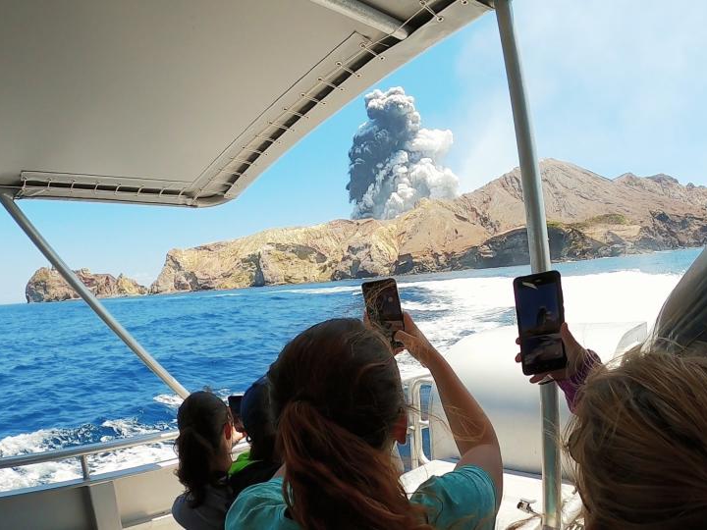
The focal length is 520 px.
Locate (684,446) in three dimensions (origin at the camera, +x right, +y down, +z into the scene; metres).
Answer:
(0.31, 0.17, 0.46)

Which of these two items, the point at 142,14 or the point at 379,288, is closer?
the point at 379,288

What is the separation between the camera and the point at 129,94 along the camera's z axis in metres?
2.87

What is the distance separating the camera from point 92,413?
15120mm

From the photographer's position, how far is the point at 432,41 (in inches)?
81.8

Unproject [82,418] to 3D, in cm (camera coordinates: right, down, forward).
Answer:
(-732, 418, 1456)

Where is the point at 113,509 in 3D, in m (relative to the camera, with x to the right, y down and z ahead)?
(-1.32, 1.35, 2.95)

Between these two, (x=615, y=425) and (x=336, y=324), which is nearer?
(x=615, y=425)

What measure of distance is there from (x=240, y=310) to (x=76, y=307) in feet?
54.0

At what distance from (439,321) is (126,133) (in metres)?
13.2

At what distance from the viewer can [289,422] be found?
0.66 meters

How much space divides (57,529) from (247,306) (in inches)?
1050

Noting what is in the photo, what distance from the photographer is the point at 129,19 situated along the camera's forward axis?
2.21 metres

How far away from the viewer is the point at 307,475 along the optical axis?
2.05 feet

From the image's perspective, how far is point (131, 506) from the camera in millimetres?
3047

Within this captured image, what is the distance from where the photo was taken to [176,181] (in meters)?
4.00

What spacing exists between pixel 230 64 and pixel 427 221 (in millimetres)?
19444

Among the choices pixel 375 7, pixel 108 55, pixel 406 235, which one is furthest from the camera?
pixel 406 235

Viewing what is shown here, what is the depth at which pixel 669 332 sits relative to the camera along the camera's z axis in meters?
0.90

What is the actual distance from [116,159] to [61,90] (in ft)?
2.81

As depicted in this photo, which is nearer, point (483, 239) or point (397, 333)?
point (397, 333)

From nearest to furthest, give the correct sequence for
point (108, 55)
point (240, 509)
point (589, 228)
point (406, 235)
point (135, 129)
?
point (240, 509) → point (108, 55) → point (135, 129) → point (589, 228) → point (406, 235)

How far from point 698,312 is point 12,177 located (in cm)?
398
